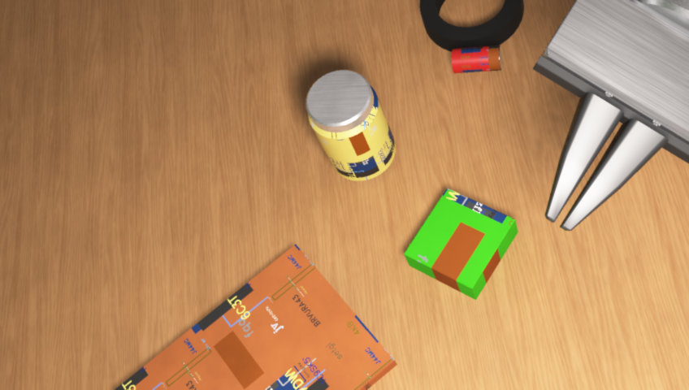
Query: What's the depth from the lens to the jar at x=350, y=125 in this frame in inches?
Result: 35.8
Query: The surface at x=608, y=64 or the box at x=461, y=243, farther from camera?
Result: box at x=461, y=243
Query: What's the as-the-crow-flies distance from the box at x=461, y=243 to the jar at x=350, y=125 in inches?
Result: 6.0
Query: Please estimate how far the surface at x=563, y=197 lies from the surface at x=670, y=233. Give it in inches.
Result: 12.9
